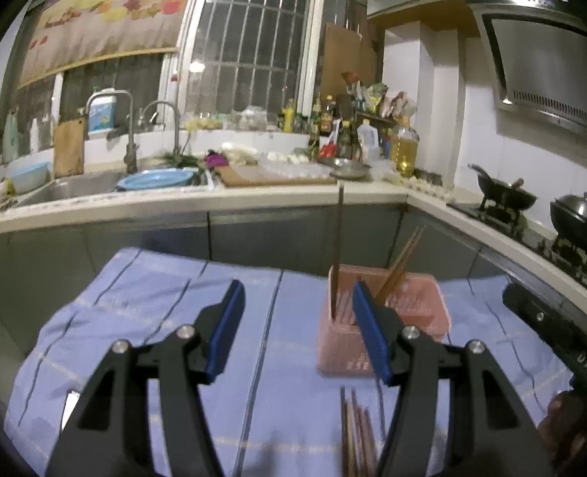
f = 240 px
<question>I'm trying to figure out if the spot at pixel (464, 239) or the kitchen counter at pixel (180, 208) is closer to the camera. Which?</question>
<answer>the kitchen counter at pixel (180, 208)</answer>
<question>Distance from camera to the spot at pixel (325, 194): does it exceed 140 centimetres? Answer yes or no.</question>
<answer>no</answer>
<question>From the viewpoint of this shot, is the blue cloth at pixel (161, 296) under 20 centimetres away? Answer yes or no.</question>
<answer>no</answer>
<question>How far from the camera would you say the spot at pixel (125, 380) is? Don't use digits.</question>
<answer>five centimetres</answer>
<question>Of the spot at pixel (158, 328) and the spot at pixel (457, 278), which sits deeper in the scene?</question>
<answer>the spot at pixel (457, 278)</answer>
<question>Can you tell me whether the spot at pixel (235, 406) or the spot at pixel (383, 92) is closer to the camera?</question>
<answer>the spot at pixel (235, 406)</answer>
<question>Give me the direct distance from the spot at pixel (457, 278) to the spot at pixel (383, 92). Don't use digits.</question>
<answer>ninety-eight centimetres</answer>
